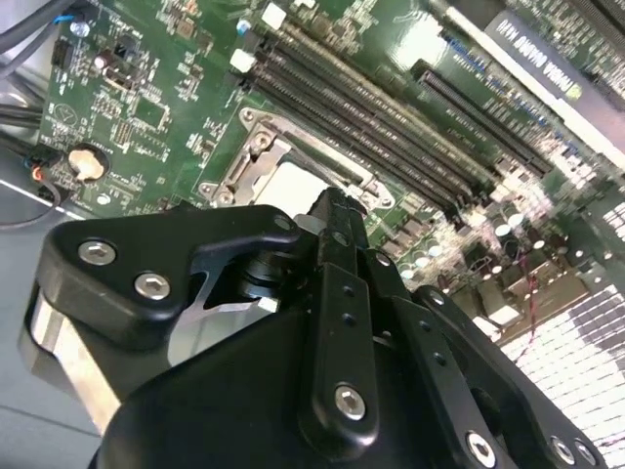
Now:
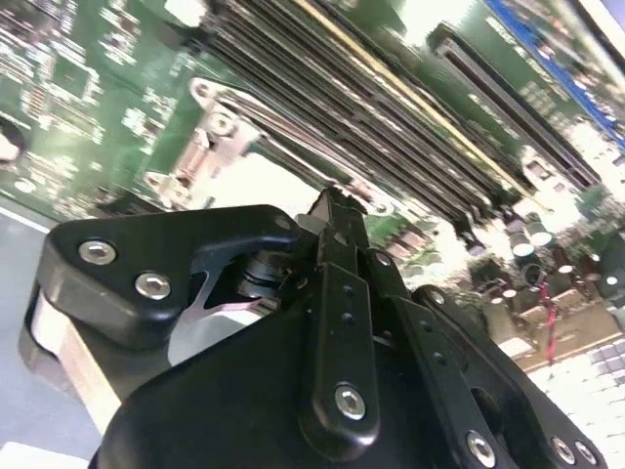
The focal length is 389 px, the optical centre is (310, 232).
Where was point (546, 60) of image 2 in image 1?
[499, 81]
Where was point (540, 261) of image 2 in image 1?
[517, 239]
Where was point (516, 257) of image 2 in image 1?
[498, 238]
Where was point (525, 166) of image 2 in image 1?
[495, 162]
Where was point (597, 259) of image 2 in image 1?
[566, 238]
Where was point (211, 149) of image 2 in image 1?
[253, 161]
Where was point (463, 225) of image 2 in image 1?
[452, 211]
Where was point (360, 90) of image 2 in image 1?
[365, 110]
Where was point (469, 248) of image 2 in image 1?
[458, 229]
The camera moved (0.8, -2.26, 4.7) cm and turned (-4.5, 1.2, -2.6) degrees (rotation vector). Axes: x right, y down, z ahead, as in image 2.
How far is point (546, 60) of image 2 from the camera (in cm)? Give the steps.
Same point in image 1: (499, 81)
Lens distortion: small
With the camera's turn undone = (499, 81) rotated by (4.5, -1.2, 2.6) degrees = (503, 55)
Shift in x = 503 - 546 = -43 px
Pixels from centre = 503 - 310 = 193 px
Depth = (focal length · move right - pixels from centre · move ahead) / shift = (389 · 0.8 - 193 · 4.7) / (-43) = (311.2 - 907.1) / (-43) = -595.9 / (-43) = 13.9 cm
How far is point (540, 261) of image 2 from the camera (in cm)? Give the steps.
Same point in image 1: (517, 239)
Lens distortion: small
With the camera's turn undone = (517, 239) rotated by (4.5, -1.2, 2.6) degrees = (507, 218)
Shift in y = 218 - 261 = -43 px
Pixels from centre = 218 - 232 = -14 px
Depth = (focal length · move down - pixels from centre · move ahead) / shift = (389 · (-2.26) - (-14) · 4.7) / (-43) = (-879.14 - (-65.8)) / (-43) = -813.34 / (-43) = 18.9 cm
